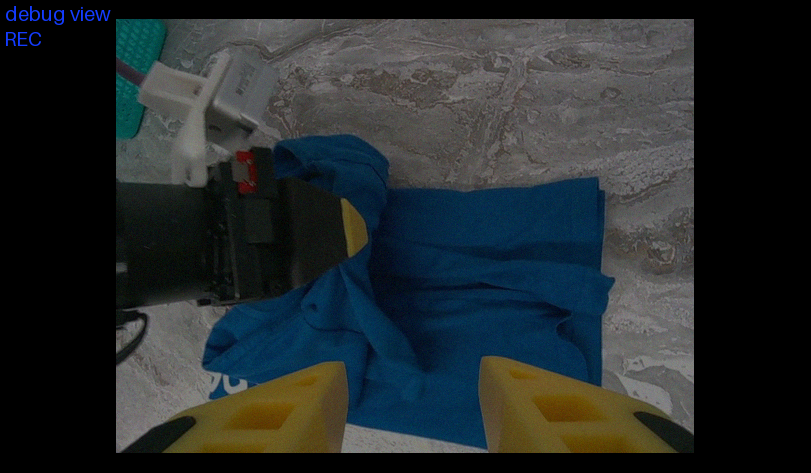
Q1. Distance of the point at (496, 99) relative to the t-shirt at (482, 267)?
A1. 16.2 cm

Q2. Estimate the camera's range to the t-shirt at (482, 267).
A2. 27.8 cm

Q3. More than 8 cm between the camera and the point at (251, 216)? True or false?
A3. true

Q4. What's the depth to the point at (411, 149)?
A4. 35.5 cm

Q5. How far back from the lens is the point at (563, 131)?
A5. 30.4 cm

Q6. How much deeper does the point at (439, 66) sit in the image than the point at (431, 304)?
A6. 7.0 cm

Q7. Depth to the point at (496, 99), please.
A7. 33.4 cm

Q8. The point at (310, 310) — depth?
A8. 22.9 cm

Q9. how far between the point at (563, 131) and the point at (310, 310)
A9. 24.7 cm

